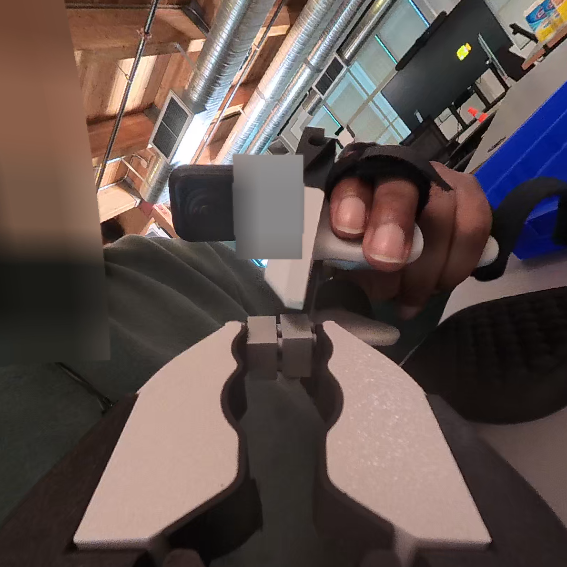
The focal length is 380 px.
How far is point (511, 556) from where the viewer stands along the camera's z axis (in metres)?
0.054

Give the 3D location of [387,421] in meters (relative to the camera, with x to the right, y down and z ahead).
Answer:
(0.023, 0.032, 0.082)

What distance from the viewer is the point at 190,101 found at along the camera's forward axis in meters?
4.307

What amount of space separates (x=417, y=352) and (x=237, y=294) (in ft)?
0.613

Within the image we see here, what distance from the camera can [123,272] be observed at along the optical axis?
0.330m

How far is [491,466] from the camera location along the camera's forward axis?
0.070 metres

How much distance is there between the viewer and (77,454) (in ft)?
0.237

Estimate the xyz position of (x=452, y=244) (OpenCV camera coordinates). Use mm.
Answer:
(80, -15, 188)

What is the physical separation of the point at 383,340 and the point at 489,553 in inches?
4.62

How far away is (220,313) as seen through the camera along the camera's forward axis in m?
0.349

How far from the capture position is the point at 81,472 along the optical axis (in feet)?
0.223

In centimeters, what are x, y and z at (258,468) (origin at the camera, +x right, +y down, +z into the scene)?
(-1.7, 12.4, 23.5)

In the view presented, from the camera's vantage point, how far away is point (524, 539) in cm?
5.6

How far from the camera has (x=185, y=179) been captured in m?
0.238
